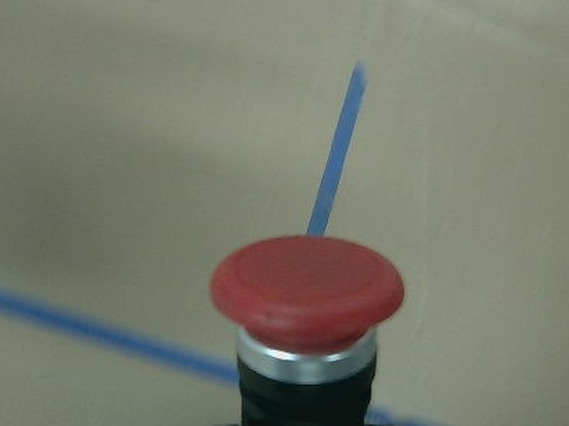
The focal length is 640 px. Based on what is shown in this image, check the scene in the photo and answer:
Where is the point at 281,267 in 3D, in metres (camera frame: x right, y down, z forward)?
(-0.001, 0.011, 0.132)

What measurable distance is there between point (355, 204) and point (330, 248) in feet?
0.833

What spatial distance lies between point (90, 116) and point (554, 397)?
32.0 cm

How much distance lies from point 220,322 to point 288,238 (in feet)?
0.736

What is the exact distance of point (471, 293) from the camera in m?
0.393

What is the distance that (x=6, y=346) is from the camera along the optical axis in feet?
1.085

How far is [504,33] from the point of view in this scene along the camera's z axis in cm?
44.3

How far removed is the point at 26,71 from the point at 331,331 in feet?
1.015

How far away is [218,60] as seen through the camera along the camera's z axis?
1.298ft

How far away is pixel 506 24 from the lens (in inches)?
17.53

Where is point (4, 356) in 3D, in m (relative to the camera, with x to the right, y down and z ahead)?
(-0.147, 0.076, 0.330)

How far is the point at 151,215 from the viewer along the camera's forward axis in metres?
0.365

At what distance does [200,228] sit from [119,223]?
46 mm

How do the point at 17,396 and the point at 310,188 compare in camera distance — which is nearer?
the point at 17,396

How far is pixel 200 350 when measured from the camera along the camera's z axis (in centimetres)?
35.2

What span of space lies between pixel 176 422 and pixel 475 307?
0.619 ft

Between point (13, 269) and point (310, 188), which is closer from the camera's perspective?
point (13, 269)

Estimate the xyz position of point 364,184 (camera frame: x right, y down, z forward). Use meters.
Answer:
(0.049, -0.017, 0.396)

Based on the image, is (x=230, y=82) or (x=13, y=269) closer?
(x=13, y=269)

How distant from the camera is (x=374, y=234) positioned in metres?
0.390

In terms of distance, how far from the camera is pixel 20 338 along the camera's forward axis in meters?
0.333

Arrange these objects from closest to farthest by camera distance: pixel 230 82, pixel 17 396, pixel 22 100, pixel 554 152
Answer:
1. pixel 17 396
2. pixel 22 100
3. pixel 230 82
4. pixel 554 152

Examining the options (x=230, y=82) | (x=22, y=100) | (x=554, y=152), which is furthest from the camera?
(x=554, y=152)
